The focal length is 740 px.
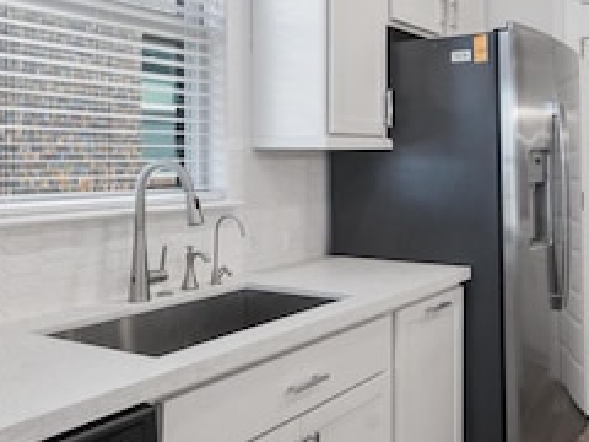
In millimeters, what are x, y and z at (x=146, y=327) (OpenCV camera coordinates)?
(-392, 285, 2133)

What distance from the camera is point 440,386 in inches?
99.3

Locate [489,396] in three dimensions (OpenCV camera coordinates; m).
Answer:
(0.70, 0.62, 2.63)

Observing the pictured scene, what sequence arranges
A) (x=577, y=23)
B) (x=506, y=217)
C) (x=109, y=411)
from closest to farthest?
1. (x=109, y=411)
2. (x=506, y=217)
3. (x=577, y=23)

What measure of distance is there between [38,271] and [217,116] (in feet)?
2.67

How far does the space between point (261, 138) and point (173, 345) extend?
79 centimetres

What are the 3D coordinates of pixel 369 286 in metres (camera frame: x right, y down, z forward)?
(0.24, 0.20, 2.33)

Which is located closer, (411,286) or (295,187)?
(411,286)

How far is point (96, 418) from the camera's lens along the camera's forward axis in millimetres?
1342

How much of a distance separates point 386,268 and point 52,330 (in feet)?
3.92

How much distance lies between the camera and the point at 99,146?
217cm

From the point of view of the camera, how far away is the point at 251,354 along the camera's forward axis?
1661mm

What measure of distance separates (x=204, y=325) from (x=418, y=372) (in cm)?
69

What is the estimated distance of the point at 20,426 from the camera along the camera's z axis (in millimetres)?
1223

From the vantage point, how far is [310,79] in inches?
98.3

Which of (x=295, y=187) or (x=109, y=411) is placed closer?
(x=109, y=411)

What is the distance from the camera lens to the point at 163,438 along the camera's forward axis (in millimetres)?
1478

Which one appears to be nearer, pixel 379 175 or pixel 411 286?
pixel 411 286

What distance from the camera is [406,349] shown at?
232 centimetres

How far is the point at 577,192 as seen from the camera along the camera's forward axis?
3109 millimetres

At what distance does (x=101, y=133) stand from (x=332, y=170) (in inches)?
43.7

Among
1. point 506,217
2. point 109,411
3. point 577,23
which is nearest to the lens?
point 109,411

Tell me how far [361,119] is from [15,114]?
1141mm
